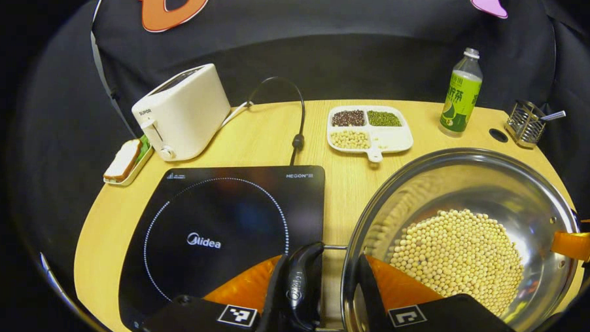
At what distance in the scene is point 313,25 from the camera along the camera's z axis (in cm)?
41.4

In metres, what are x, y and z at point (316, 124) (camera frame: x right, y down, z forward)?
(0.042, -0.096, 0.419)

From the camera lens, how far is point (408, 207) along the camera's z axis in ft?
0.576

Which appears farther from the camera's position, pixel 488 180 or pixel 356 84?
pixel 356 84

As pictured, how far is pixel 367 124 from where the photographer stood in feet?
1.193

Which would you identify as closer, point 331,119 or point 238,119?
point 331,119

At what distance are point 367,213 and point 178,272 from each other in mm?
208

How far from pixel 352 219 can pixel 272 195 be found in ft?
0.347

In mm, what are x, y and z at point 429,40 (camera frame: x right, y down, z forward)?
(345, -398, 384)

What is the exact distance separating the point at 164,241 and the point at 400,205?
0.271m

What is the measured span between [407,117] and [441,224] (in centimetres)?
29.5

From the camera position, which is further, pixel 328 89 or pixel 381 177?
pixel 328 89

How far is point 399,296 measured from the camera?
7.2cm

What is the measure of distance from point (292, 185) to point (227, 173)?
0.096 metres

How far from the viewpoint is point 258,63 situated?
50.7 centimetres

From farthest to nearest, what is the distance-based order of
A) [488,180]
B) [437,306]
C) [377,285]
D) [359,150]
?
[359,150] > [488,180] > [377,285] > [437,306]

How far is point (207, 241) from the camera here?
0.204 meters

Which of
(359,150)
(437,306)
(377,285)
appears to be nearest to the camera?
(437,306)

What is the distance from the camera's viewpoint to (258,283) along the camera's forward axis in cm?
10.1

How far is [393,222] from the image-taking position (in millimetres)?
170

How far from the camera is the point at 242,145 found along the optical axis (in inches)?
16.10

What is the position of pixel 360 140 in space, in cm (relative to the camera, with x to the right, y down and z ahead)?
(11.0, -5.0, 34.3)

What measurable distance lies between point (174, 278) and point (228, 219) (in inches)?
4.19
